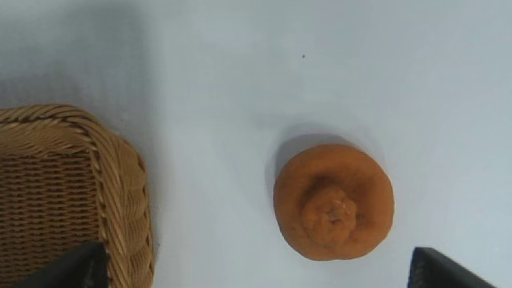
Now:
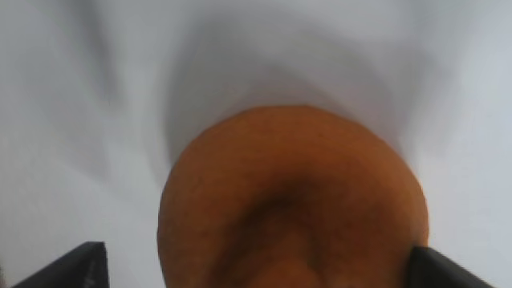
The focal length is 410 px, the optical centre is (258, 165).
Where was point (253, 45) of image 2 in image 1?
[322, 122]
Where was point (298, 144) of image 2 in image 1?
[343, 155]
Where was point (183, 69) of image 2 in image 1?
[289, 131]
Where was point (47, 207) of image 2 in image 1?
[204, 202]
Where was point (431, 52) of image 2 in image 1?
[398, 128]
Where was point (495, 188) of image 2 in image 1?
[434, 194]
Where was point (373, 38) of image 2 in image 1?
[373, 122]
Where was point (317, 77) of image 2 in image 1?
[349, 137]
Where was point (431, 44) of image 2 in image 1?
[398, 125]
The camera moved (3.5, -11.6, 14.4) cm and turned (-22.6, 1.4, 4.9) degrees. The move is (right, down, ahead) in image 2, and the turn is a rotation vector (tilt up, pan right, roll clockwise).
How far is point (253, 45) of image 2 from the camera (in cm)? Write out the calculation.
Same point in image 1: (322, 122)
Lens distortion: small
With the camera's turn undone = (322, 122) rotated by (22.6, -1.4, -4.9) degrees = (308, -64)
Disparity in y = -64 - 45 = -109 px
Pixels from centre = -64 - 165 = -229 px
Depth = (focal length × move down - pixels from centre × move ahead) / disparity = (410 × (-11.6) - (-229) × 14.4) / (-109) = (-4756 - (-3297.6)) / (-109) = -1458.4 / (-109) = 13.4 cm
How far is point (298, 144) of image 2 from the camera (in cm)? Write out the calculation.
Same point in image 1: (343, 155)
Lens distortion: small
With the camera's turn undone = (343, 155) rotated by (22.6, -1.4, -4.9) degrees = (332, -25)
Disparity in y = -25 - 144 = -169 px
Pixels from centre = -25 - 165 = -190 px
Depth = (focal length × move down - pixels from centre × move ahead) / disparity = (410 × (-11.6) - (-190) × 14.4) / (-169) = (-4756 - (-2736)) / (-169) = -2020 / (-169) = 12.0 cm
